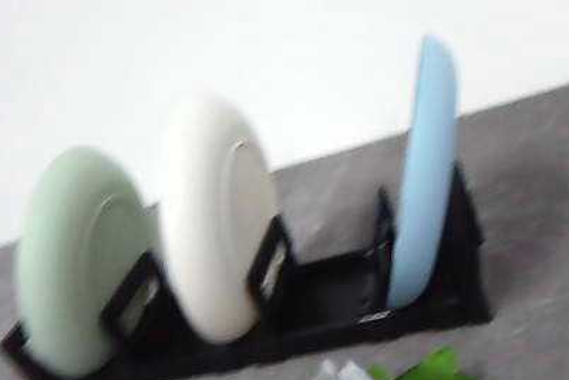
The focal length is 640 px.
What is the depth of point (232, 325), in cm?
48.5
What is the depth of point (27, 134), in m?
0.934
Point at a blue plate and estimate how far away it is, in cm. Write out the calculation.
Location: (421, 204)
Endpoints: (408, 303), (446, 49)
Size in pixels = sqrt((446 - 408)^2 + (303 - 49)^2) = 257 px
Real size ≈ 17.1 cm
Distance = focal length * real size / size in pixels = 640 * 17.1 / 257 = 42.6 cm
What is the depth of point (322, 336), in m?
0.496
